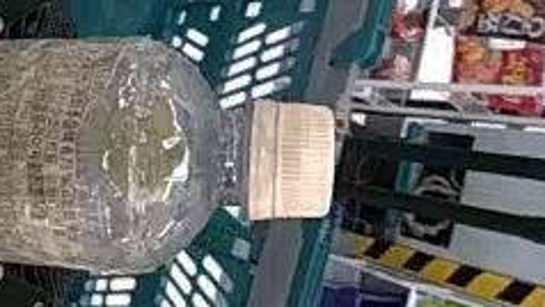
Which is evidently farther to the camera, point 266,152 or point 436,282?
point 436,282

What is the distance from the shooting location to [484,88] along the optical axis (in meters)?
1.049

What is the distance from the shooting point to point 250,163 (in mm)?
138

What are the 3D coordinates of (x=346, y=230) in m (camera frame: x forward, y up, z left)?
(2.333, -0.356, -0.344)

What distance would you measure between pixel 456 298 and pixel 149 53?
165.7 centimetres

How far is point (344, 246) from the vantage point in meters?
2.284

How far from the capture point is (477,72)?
1.257 metres

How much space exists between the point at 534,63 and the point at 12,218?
1.343 m

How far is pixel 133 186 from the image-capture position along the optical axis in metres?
0.121

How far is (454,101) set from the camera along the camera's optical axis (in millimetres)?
1263

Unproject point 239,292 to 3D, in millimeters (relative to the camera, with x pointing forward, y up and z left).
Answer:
(308, -85, 21)

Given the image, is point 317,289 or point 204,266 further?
point 204,266

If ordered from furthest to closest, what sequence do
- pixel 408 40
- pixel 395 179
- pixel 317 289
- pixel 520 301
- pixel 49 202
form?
pixel 395 179, pixel 520 301, pixel 408 40, pixel 317 289, pixel 49 202

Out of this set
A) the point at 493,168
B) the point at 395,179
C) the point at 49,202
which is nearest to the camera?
the point at 49,202

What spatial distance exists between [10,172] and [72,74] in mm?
28

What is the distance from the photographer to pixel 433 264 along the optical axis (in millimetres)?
1972

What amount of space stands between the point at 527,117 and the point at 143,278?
3.764 feet

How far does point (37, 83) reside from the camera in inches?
4.84

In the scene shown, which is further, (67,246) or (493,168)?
(493,168)

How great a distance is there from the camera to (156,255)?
0.437 ft

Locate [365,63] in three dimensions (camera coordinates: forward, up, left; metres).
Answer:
(0.304, 0.055, -0.056)

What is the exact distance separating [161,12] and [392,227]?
188.1 centimetres
